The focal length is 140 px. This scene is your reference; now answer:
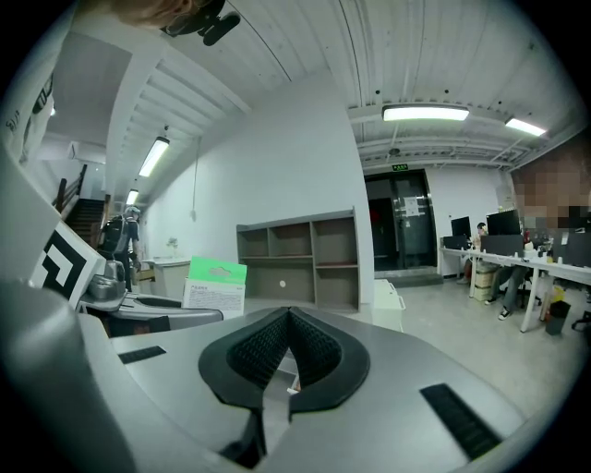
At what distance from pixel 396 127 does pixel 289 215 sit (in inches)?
82.66

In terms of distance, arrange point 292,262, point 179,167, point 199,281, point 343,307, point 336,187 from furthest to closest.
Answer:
point 179,167 > point 292,262 > point 336,187 > point 343,307 > point 199,281

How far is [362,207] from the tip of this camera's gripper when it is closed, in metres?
0.85

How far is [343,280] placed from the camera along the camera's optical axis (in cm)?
84.6

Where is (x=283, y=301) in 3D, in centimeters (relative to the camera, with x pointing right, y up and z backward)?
(-8.0, -48.2, -95.8)

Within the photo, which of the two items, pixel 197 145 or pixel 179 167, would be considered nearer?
pixel 197 145

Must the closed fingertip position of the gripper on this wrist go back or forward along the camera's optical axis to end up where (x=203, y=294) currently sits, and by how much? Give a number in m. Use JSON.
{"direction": "forward", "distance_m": 0.024}

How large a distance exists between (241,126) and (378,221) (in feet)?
10.64

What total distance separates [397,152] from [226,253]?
9.152 ft

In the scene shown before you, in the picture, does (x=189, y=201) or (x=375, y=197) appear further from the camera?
(x=375, y=197)

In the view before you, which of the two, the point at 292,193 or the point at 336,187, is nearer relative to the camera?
the point at 336,187

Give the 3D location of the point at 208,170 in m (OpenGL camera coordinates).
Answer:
(-1.036, 0.789, -1.443)

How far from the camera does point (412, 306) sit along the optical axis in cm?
159.0

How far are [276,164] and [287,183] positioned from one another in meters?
0.20

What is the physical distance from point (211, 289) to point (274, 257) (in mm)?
779

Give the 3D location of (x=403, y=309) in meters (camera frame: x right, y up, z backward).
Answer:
(0.871, -0.594, -0.867)

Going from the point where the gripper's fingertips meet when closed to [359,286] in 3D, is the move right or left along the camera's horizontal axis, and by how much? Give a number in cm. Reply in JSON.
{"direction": "right", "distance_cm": 36.5}

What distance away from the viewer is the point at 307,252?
94.4cm

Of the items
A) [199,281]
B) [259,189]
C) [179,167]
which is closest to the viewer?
[199,281]

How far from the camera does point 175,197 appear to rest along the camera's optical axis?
182.5 centimetres

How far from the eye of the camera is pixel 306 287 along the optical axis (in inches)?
37.34

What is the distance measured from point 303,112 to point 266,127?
37.1 centimetres

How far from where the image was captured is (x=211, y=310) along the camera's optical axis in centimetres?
12.8

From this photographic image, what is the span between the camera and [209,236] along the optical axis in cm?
139.7

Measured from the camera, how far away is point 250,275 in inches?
45.03

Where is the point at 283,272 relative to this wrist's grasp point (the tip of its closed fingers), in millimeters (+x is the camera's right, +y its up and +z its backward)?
(-75, -228, -919)

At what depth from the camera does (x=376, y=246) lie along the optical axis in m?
3.06
